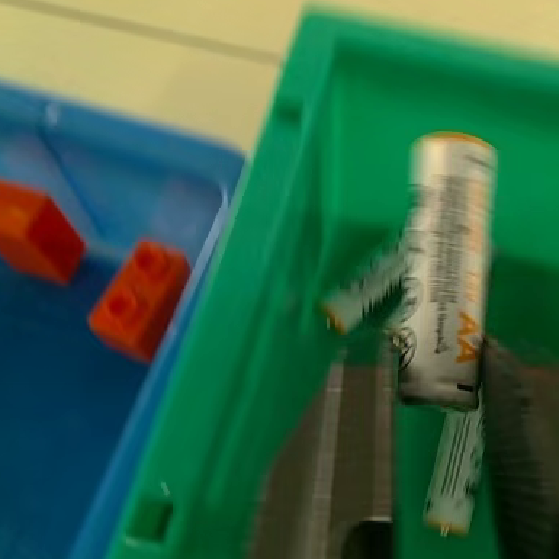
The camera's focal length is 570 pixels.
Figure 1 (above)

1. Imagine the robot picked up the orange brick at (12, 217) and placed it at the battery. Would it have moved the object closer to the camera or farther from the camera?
Closer
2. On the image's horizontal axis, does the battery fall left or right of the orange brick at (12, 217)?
Right
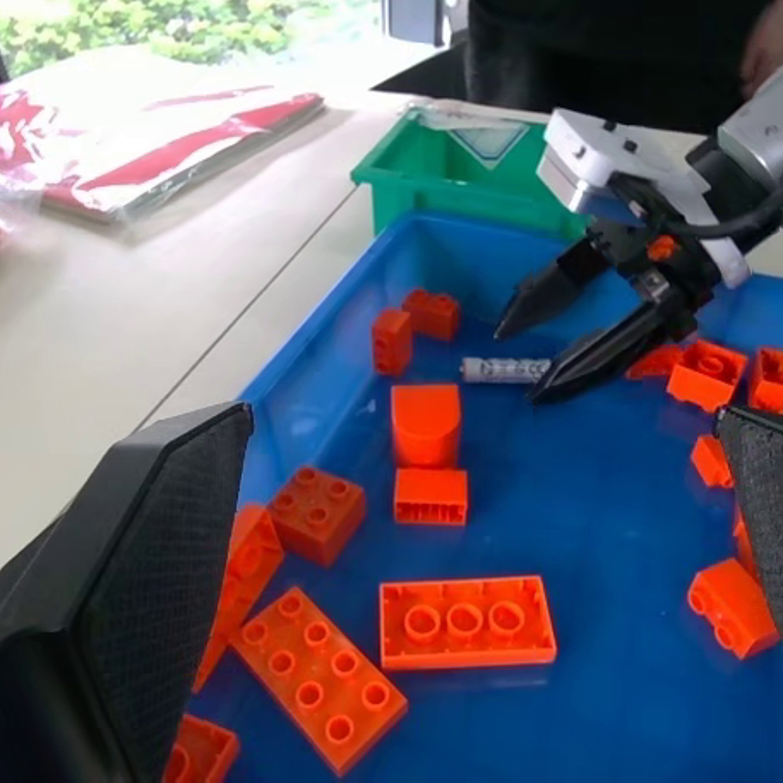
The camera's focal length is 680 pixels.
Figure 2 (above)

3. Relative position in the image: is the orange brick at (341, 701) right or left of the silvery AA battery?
Left
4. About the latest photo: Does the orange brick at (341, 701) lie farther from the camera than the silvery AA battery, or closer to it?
Closer
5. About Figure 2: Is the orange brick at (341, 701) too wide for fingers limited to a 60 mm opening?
No
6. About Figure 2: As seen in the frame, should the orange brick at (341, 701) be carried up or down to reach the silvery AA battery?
Up
